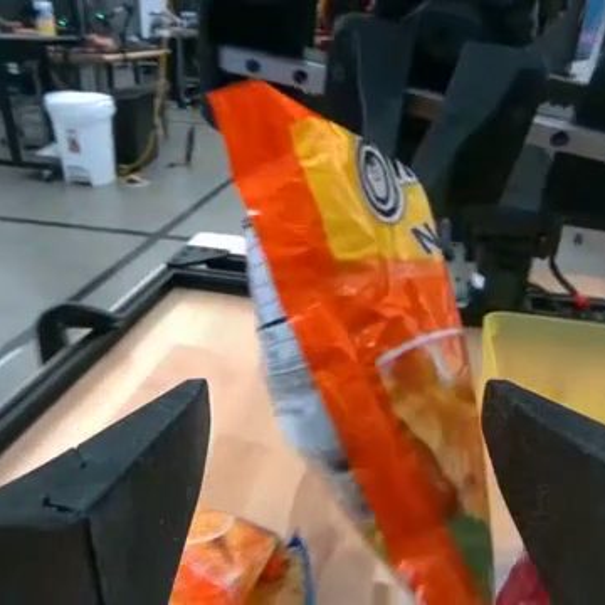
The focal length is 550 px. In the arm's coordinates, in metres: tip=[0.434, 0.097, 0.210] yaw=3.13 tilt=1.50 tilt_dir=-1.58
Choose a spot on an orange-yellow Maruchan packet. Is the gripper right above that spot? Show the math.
Orange-yellow Maruchan packet: pixel (336, 204)
Where the gripper would land: (349, 402)
Offset right in the image ≈ -0.004 m
Offset up in the image ≈ 0.010 m
Image right, in the arm's axes = (cos(yaw), sin(yaw)) = (cos(3.13), sin(3.13)) = (-1.000, 0.012)
Image up, in the arm's axes = (-sin(yaw), cos(yaw)) = (-0.012, -1.000)
Move = offset right × image right + offset up × image up = -0.004 × (-1.000, 0.012) + 0.010 × (-0.012, -1.000) = (0.004, -0.010) m
Target = tip + move = (0.434, 0.097) + (0.004, -0.010) = (0.438, 0.087) m
Distance to move = √(0.004² + (-0.010)²) = 0.011 m
Lined up (within 0.02 m)? 0.011 < 0.02, so yes
